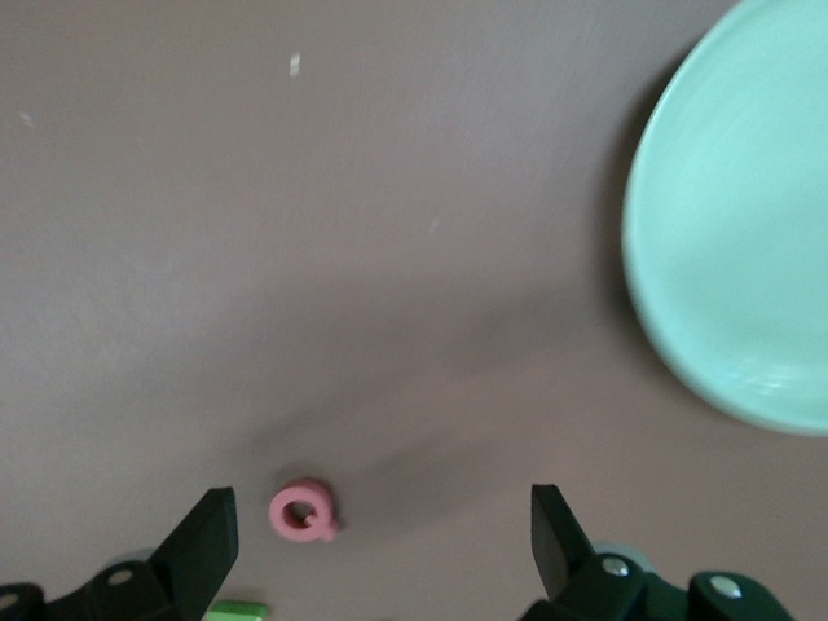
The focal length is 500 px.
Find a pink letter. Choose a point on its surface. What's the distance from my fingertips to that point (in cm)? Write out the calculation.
Where the fingertips would meet: at (384, 494), depth ~ 16.4 cm
Pink letter: at (305, 512), depth ~ 26.9 cm
Forward = object depth - fingertip depth = 26.9 - 16.4 = 10.5 cm
Right of the fingertips ~ -4.9 cm
Down from the fingertips ~ 4.8 cm
Total distance = sqrt(forward**2 + right**2 + down**2) = sqrt(10.5**2 + (-4.9)**2 + 4.8**2) = 12.5 cm
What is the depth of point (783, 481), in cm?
25.4
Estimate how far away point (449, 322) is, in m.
0.24
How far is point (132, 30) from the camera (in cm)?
22.6
